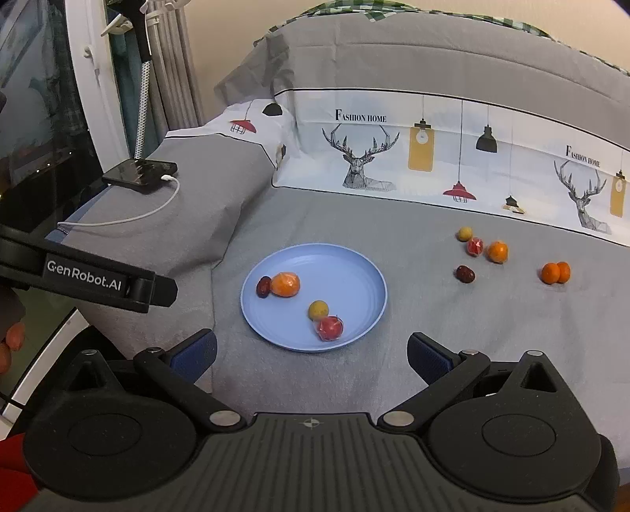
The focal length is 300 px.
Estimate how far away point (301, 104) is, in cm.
67.7
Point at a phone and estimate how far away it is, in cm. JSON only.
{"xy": [138, 175], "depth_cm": 39.9}
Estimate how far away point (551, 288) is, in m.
0.375
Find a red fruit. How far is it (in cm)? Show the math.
Pixel: (329, 327)
Opposite edges: (318, 334), (342, 322)
Span in pixels = sqrt((342 - 318)^2 + (334 - 322)^2) = 27 px
Physical span: about 3.3 cm
Distance from the camera = focal length * physical span / span in pixels = 300 * 3.3 / 27 = 36.7 cm
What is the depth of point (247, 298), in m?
0.402
